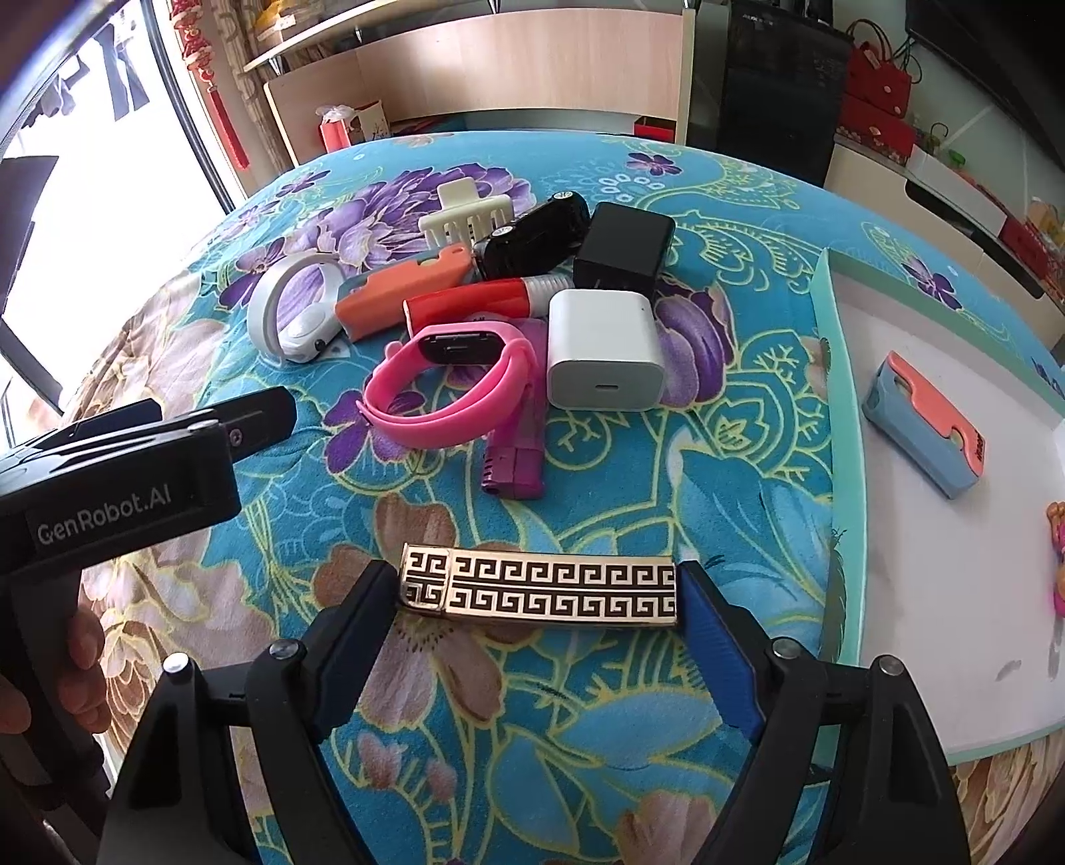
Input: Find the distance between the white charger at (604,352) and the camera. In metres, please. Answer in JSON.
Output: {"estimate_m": 0.132}
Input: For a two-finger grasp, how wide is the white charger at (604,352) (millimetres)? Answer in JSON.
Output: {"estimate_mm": 39}
